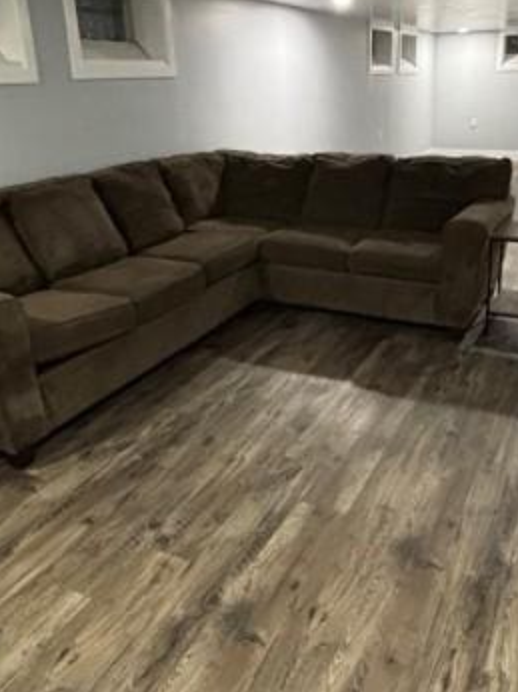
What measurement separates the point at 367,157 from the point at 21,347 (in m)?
2.56

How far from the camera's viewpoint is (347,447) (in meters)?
2.59

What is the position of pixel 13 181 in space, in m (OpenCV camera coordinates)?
(-1.32, -0.93, 3.44)

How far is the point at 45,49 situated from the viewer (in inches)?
136

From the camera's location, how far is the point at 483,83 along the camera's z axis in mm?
9014

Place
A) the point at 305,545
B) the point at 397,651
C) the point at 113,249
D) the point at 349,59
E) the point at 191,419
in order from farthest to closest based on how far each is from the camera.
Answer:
1. the point at 349,59
2. the point at 113,249
3. the point at 191,419
4. the point at 305,545
5. the point at 397,651

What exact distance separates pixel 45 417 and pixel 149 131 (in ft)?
7.81

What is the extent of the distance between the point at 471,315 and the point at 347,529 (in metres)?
1.63

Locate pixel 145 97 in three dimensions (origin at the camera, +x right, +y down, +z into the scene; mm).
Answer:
(-753, -1720, 4130)

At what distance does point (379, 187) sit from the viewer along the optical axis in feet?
12.8

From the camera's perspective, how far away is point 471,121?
935cm

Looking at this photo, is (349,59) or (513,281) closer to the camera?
(513,281)

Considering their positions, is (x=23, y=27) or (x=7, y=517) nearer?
(x=7, y=517)

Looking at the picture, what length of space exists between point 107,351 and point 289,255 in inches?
54.3

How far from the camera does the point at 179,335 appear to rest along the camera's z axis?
333cm

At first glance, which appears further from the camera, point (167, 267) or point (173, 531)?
point (167, 267)

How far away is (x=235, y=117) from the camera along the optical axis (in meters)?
5.02

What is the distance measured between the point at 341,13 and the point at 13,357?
18.2 feet

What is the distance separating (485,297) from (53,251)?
91.8 inches

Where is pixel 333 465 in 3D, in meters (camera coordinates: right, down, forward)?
(0.31, 0.44, 2.48)

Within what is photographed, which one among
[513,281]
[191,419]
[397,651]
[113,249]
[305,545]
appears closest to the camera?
[397,651]

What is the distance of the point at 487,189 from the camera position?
3575 mm

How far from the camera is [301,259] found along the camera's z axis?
12.3 ft
